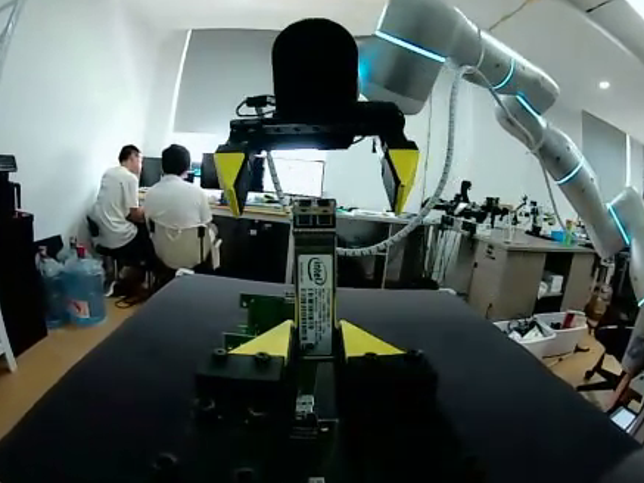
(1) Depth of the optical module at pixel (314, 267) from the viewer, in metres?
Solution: 0.112 metres
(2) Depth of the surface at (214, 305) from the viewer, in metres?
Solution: 0.564 metres
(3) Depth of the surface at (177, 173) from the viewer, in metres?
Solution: 1.967 metres
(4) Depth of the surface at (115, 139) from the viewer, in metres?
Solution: 2.343 metres
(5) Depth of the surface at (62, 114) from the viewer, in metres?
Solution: 1.568 metres
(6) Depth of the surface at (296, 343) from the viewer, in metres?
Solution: 0.110 metres
